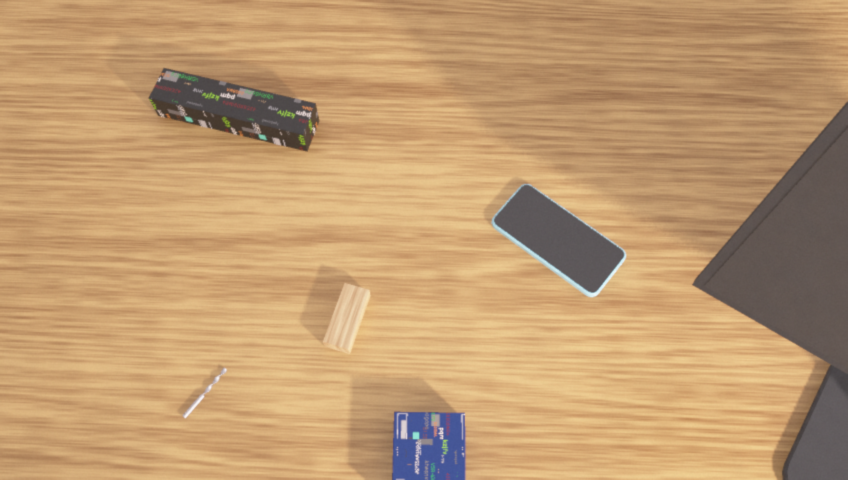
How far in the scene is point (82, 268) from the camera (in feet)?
2.830

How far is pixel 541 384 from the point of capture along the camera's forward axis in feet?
2.655

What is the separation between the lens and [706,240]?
0.878m

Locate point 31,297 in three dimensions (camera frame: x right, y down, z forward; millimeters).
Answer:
(-428, 63, 848)

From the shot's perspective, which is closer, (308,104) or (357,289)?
(357,289)

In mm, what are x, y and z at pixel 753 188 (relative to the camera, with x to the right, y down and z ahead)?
(384, -60, 906)

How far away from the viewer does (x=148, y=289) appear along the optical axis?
85.2 centimetres

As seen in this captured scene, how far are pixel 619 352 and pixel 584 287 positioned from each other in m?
0.078

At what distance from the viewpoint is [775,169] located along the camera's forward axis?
91.7 centimetres

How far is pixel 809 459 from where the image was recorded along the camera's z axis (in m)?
0.768

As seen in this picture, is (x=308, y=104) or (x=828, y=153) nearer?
(x=828, y=153)

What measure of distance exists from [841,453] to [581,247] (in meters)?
0.327

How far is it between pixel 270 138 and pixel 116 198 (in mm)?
190

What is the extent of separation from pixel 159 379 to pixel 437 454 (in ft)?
0.989

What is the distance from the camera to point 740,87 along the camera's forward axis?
0.966 metres

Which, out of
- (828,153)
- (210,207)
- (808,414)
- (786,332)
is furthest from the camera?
(210,207)

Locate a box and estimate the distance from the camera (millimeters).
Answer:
(235, 109), 904 millimeters

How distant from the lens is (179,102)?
0.908m
